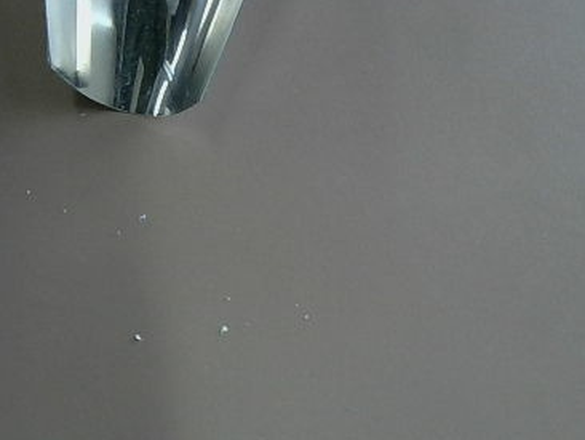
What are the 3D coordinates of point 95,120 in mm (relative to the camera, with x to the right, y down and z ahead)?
(-90, -45, 332)

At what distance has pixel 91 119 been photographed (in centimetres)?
33.2

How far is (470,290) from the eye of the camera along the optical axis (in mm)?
342

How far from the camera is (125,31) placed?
309 mm

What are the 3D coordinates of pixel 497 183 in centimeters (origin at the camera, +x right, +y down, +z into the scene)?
(9.3, -1.7, 33.8)

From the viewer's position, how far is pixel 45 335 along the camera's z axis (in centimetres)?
34.1

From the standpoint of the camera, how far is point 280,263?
13.38 inches

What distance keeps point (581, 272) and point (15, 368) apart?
26.2 cm

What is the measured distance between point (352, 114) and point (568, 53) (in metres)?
0.101

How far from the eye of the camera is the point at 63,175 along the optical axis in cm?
33.4

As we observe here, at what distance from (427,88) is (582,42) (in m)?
0.073

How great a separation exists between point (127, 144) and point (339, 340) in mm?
132

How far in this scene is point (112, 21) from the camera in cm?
30.8

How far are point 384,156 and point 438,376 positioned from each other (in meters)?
0.104

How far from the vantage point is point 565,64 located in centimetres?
33.3

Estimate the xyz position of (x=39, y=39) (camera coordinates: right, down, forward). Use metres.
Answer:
(-0.116, -0.082, 0.329)

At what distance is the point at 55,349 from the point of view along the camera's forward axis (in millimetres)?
342

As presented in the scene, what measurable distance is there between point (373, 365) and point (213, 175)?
11.3cm
